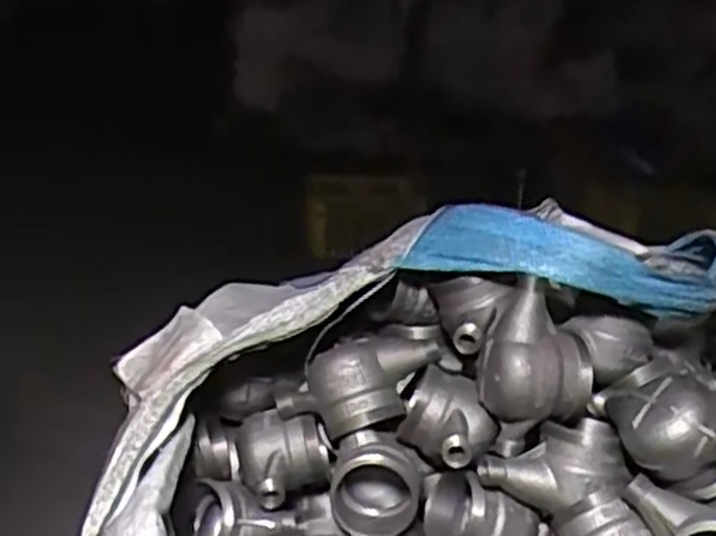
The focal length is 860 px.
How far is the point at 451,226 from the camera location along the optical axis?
2.459 ft

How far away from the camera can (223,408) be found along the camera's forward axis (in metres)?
0.860

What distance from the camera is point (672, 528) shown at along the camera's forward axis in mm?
667

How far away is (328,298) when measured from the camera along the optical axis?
76.0 centimetres

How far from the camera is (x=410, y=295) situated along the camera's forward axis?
2.672 ft

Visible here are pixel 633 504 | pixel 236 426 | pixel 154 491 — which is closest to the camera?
pixel 154 491

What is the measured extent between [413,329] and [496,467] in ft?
0.562

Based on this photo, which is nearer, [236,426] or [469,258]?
[469,258]

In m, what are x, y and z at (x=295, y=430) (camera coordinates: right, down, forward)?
(-0.059, 0.154, 0.811)

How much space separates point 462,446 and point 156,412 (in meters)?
0.258

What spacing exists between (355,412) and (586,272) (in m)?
0.237

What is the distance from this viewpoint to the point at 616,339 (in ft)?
2.580

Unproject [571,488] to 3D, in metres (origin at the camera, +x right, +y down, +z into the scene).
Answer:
(0.176, 0.183, 0.710)

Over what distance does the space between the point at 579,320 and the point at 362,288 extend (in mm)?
208

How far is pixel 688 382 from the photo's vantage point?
2.232 feet

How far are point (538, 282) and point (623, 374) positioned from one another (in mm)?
123

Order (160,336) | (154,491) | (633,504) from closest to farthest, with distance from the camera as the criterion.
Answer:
(154,491) < (633,504) < (160,336)

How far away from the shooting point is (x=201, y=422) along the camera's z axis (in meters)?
0.838

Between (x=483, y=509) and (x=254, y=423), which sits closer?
(x=483, y=509)

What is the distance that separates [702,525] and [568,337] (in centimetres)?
18.4

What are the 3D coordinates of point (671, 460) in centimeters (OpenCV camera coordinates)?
(24.1, 14.8, 66.2)

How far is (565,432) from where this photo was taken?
0.730 m

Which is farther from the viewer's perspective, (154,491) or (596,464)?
(596,464)
